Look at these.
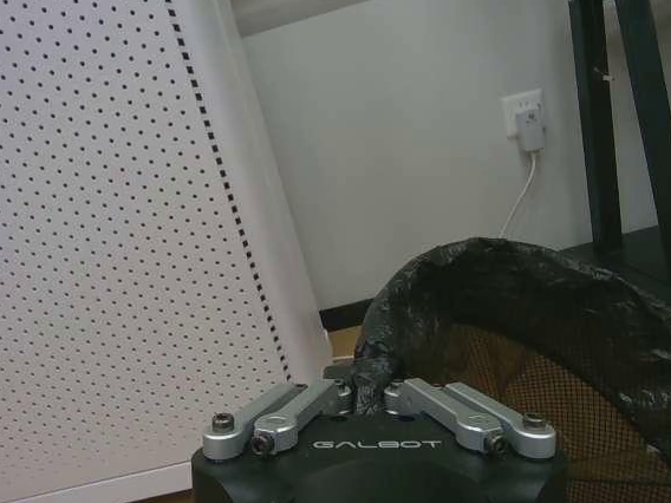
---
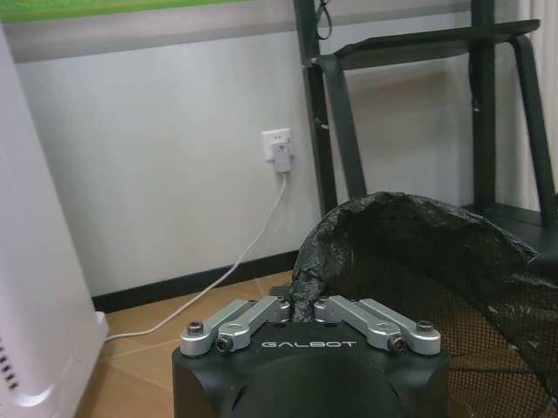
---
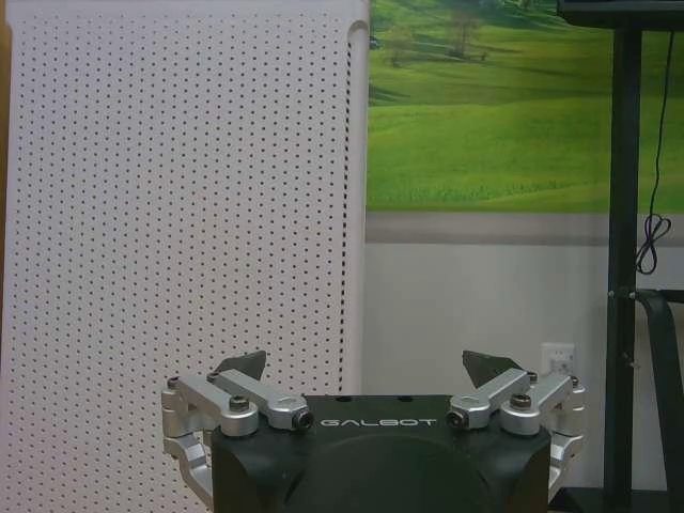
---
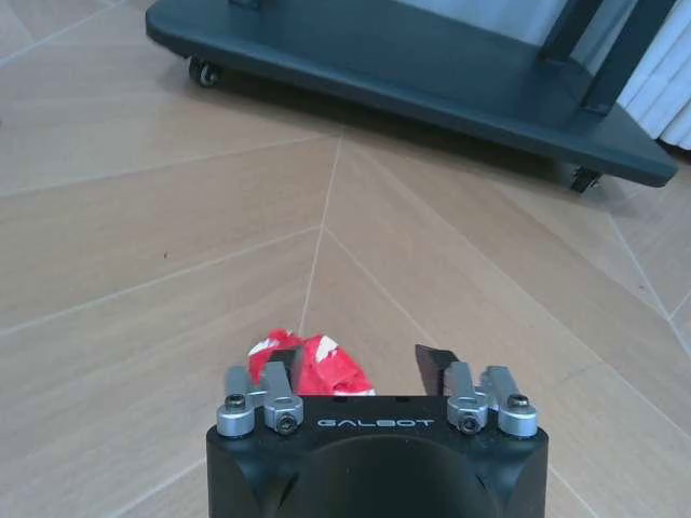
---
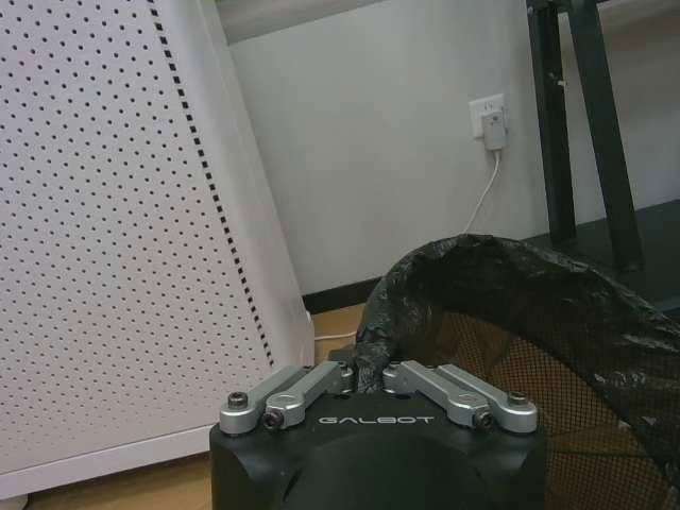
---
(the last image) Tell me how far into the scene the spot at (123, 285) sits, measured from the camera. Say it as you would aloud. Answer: Five hundred thirty-nine millimetres.
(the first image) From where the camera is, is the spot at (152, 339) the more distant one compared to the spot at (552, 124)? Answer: No.
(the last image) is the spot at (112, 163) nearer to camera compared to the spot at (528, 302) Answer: No.
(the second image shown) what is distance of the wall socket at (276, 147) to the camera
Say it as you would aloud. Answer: Nine hundred eighty-one millimetres.
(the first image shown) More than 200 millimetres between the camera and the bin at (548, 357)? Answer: Yes.
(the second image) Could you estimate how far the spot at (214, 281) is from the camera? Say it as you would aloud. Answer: One thousand forty-one millimetres.
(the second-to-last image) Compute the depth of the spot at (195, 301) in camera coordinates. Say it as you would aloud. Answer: Three hundred thirty-one millimetres.
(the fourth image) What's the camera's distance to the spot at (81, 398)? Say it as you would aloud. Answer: Two hundred sixty-one millimetres.
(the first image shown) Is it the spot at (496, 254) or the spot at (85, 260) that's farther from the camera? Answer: The spot at (85, 260).
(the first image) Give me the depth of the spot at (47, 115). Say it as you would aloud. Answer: Five hundred four millimetres.
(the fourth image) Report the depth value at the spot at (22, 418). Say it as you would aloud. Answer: Two hundred forty-six millimetres.
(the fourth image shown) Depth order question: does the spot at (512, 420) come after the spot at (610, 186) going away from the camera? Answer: No.
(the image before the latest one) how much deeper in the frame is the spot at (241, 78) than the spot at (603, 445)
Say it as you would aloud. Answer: Two hundred sixty-nine millimetres.
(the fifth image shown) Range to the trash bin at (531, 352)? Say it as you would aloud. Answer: Two hundred eighty-four millimetres.
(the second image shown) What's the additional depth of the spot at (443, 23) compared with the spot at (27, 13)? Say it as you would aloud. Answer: Two hundred thirty-three millimetres.
